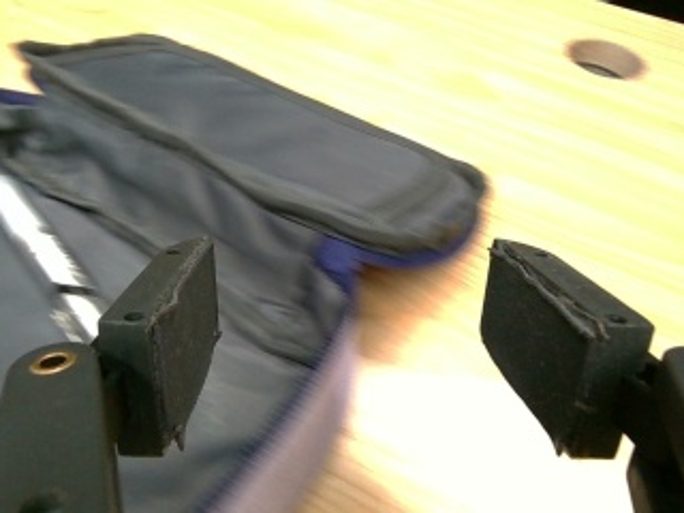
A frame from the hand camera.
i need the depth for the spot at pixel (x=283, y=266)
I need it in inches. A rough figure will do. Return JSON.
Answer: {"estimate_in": 6}
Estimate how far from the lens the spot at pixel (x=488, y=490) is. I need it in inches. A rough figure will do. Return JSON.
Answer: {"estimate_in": 6}
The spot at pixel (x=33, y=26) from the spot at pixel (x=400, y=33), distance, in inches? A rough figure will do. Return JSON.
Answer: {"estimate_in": 9}
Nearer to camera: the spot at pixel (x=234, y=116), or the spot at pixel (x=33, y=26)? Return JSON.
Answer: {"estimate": "spot at pixel (x=234, y=116)"}
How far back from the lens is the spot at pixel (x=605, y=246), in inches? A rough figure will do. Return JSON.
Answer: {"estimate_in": 8}
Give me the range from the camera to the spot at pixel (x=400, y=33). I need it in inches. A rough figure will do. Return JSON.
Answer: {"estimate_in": 12}
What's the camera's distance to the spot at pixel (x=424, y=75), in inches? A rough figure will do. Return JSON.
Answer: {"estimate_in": 11}
